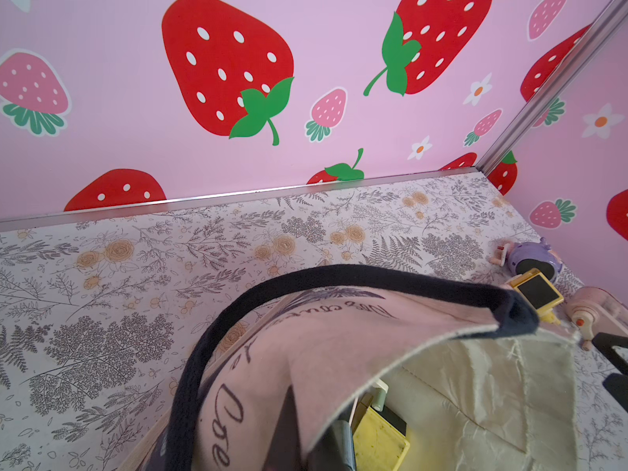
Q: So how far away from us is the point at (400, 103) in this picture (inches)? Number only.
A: 20.1
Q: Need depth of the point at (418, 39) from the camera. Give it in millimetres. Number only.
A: 429
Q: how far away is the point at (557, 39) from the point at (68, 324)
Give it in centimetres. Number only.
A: 94.5
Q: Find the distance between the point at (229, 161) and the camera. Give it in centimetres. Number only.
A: 46.1
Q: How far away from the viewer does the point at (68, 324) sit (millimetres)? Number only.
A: 326
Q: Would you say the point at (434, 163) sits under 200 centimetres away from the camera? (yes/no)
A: yes
